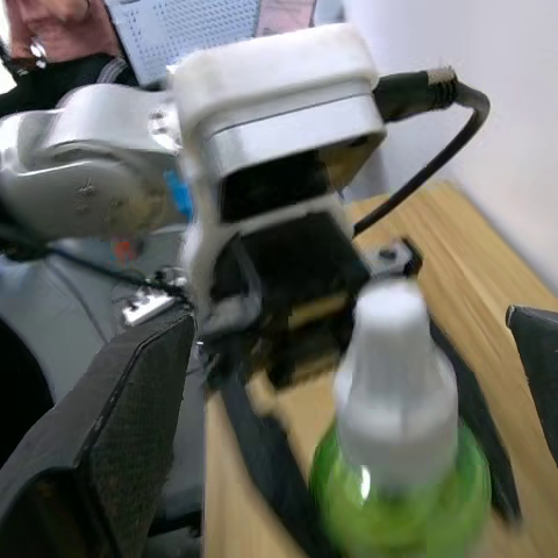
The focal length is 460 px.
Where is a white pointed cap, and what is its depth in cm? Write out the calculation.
Position in the image: (393, 386)
Edges: (333, 390), (455, 379)
Span in the image = √((455 - 333)² + (390 - 379)²) = 122 px
True span ≈ 2.6 cm
Distance from the camera = focal length · true span / span in the image = 460 · 2.6 / 122 = 9.8 cm
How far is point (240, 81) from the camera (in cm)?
9.4
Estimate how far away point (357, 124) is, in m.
0.101
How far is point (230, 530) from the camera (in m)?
0.250
